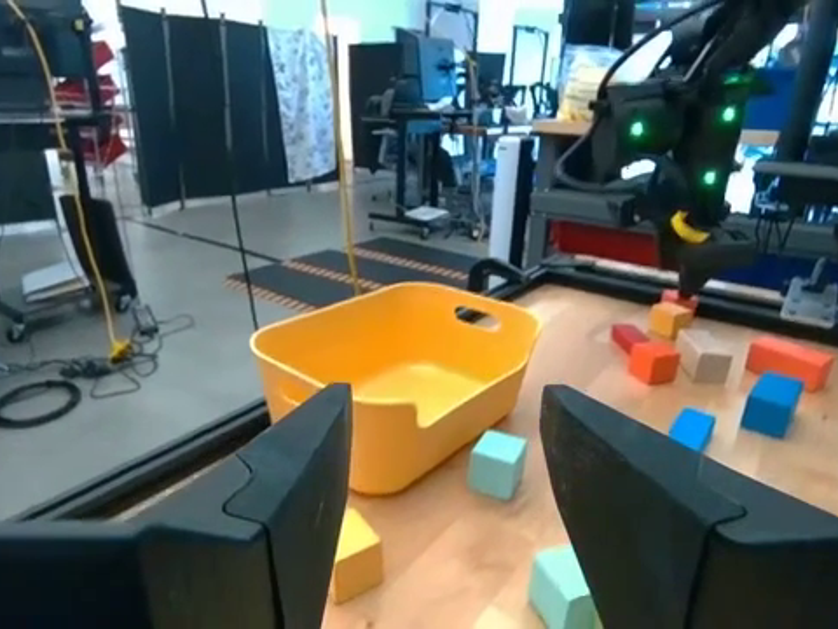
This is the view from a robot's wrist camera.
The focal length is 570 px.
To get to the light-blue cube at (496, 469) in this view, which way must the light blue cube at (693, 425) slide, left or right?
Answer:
left
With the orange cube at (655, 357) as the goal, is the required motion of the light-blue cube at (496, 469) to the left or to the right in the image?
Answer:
right
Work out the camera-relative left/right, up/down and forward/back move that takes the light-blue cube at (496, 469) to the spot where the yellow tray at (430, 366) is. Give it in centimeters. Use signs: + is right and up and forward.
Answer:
(-3.2, 5.2, 16.6)
